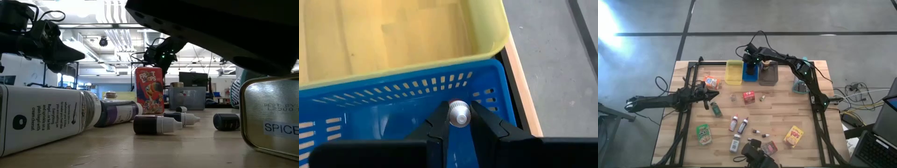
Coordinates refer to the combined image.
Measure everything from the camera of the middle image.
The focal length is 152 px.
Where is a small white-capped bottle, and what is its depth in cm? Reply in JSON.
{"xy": [458, 114], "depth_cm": 9.5}
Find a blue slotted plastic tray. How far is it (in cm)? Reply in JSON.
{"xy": [369, 116], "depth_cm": 14.6}
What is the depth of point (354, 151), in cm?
3.5
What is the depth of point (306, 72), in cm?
14.9
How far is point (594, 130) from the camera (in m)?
1.012
